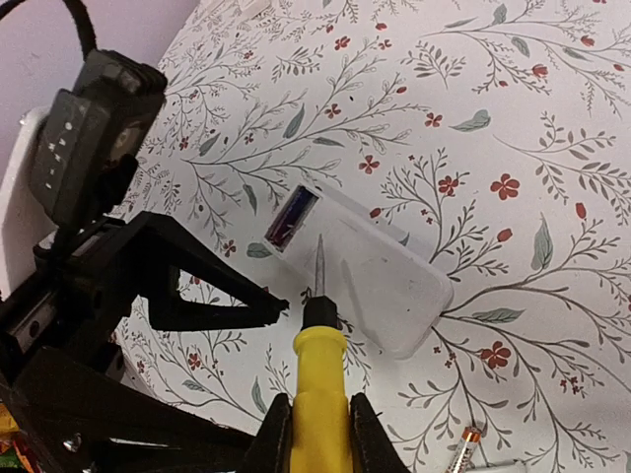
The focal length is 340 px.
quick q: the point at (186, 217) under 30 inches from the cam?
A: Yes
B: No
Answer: A
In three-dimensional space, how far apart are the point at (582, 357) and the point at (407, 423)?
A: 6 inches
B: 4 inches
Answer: B
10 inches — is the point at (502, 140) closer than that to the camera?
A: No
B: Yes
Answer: B
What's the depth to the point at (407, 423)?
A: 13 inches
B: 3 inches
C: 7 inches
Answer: C
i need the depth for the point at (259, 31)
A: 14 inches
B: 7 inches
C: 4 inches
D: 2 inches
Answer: A
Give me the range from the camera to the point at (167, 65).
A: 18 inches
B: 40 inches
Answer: A
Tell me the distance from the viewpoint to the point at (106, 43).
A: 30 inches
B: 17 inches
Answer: B
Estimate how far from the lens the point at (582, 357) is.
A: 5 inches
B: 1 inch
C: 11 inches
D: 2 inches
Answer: A
